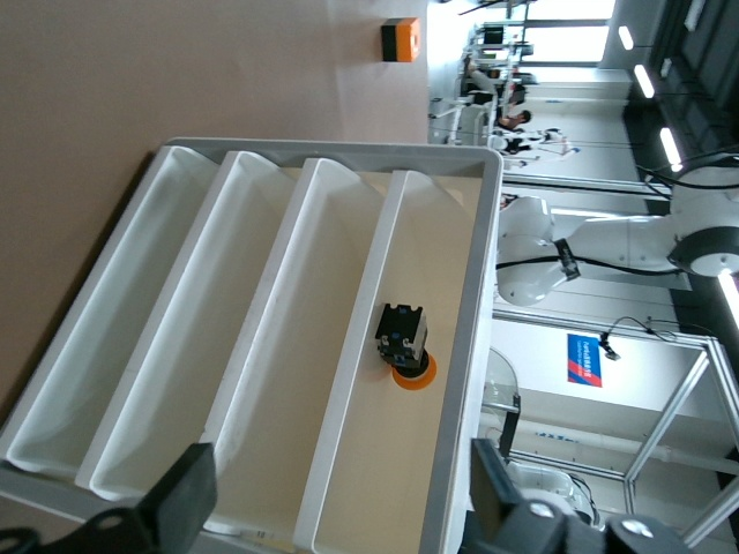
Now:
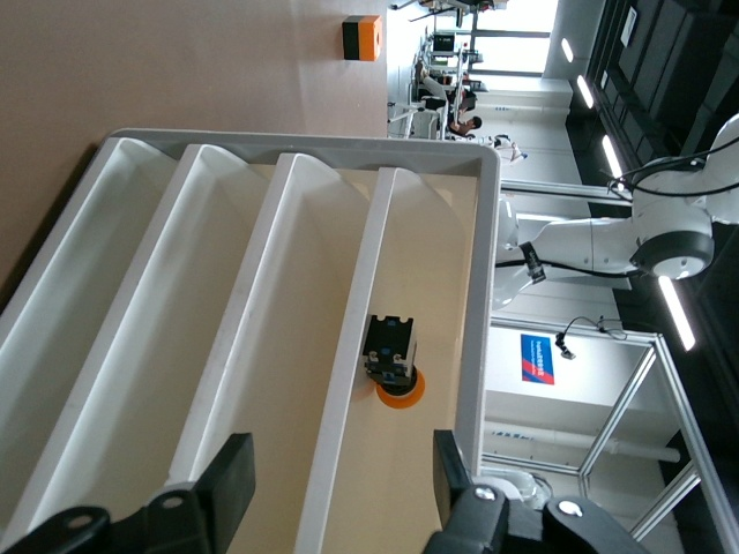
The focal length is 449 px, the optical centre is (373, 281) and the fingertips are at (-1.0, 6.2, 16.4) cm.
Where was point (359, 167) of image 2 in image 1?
[376, 170]
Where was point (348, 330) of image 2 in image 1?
[357, 316]
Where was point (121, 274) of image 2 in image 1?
[172, 263]
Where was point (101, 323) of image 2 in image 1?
[153, 305]
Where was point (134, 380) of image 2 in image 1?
[180, 352]
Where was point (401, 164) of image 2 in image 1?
[413, 167]
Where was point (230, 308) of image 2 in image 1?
[258, 294]
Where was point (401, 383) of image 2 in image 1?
[411, 366]
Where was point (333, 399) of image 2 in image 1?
[339, 381]
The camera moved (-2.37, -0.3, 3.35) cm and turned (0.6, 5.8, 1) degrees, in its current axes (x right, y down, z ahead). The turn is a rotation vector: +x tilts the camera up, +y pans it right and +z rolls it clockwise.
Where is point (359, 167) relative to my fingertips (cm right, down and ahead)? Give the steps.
In image 1: (376, 170)
Lens distortion: small
Corrected for the turn = (376, 170) rotated by (-0.6, -5.8, -1) degrees = (329, 175)
Parallax in x = 329 − 359 = -30 px
Pixels from centre = 329 − 373 = -44 px
Depth = (focal length × move right − pixels from centre × move ahead) ÷ parallax = (449 × (-2.37) − (-44) × 3.35) ÷ (-30) = (-1064.13 − (-147.4)) ÷ (-30) = -916.73 ÷ (-30) = 30.6 cm
Right of the camera = (x − centre x) × depth ÷ focal length = (359 − 373) × 30.6 ÷ 449 = -1.0 cm
Down from the camera = (y − centre y) × depth ÷ focal length = (167 − 281) × 30.6 ÷ 449 = -7.8 cm
Offset = (right, down, depth) − fingertips = (-1.0, -7.8, 30.6) − (-1.0, 6.2, 16.4) = (0.0, -14.0, 14.2) cm
Between the fingers? no
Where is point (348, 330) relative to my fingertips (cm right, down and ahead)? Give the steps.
In image 1: (357, 316)
Lens distortion: small
Corrected for the turn = (357, 316) rotated by (-0.6, -5.8, -1) degrees = (312, 322)
Parallax in x = 312 − 348 = -36 px
Pixels from centre = 312 − 373 = -61 px
Depth = (focal length × move right − pixels from centre × move ahead) ÷ parallax = (449 × (-2.37) − (-61) × 3.35) ÷ (-36) = (-1064.13 − (-204.35)) ÷ (-36) = -859.78 ÷ (-36) = 23.9 cm
Right of the camera = (x − centre x) × depth ÷ focal length = (348 − 373) × 23.9 ÷ 449 = -1.3 cm
Down from the camera = (y − centre y) × depth ÷ focal length = (330 − 281) × 23.9 ÷ 449 = 2.6 cm
Offset = (right, down, depth) − fingertips = (-1.3, 2.6, 23.9) − (-1.0, 6.2, 16.4) = (-0.3, -3.6, 7.5) cm
Between the fingers? no
